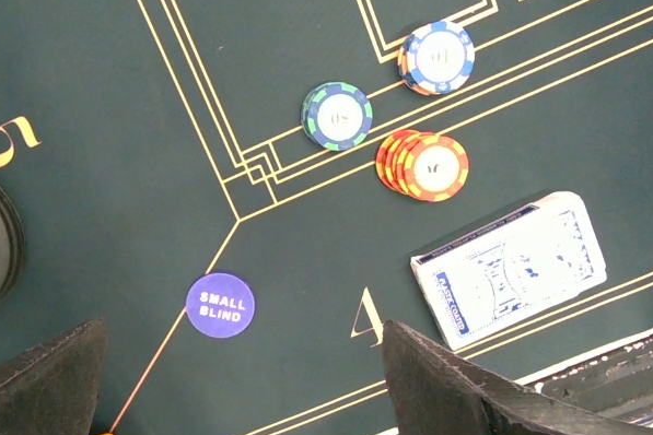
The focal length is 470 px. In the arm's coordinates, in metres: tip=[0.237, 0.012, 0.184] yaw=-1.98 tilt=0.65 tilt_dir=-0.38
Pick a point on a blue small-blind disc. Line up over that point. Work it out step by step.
Blue small-blind disc: at (220, 304)
Spot straight below the gripper: (259, 240)
Offset right in the picture ~ -0.027 m
Offset up in the picture ~ -0.046 m
Picture right, in the arm's axes = (cos(yaw), sin(yaw)) = (cos(-1.98), sin(-1.98)) = (-0.398, -0.917)
Picture up, in the arm's axes = (-sin(yaw), cos(yaw)) = (0.917, -0.398)
Move = offset right * picture right + offset up * picture up = -0.027 * (-0.398, -0.917) + (-0.046) * (0.917, -0.398) = (-0.031, 0.043) m
Goal = tip + move = (0.237, 0.012) + (-0.031, 0.043) = (0.206, 0.055) m
Distance to move = sqrt((-0.031)**2 + 0.043**2) = 0.053 m
Lined up before moving (within 0.02 m)? 0.053 >= 0.02, so no
